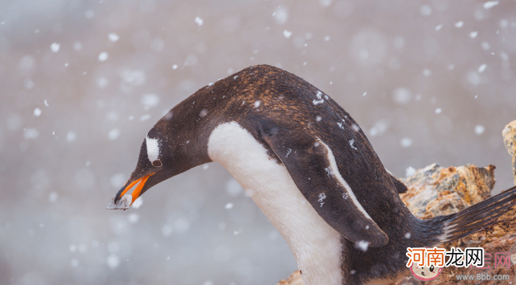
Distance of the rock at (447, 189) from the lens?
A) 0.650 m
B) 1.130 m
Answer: B) 1.130 m
